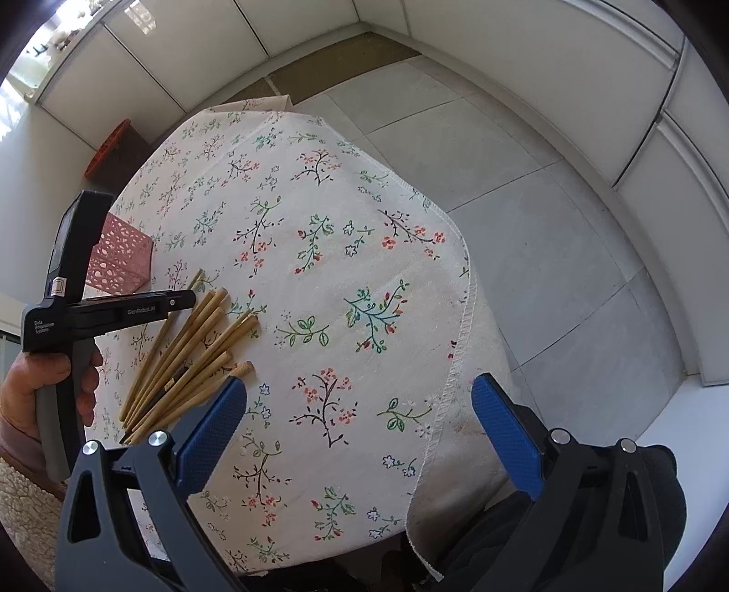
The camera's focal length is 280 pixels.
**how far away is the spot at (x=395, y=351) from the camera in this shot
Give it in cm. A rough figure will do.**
roughly 18 cm

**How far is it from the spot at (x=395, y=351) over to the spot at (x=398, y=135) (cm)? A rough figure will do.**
roughly 57 cm

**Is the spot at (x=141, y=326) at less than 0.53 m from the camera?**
yes

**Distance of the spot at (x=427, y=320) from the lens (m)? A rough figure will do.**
roughly 0.18 m

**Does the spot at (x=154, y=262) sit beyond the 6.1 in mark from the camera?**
yes

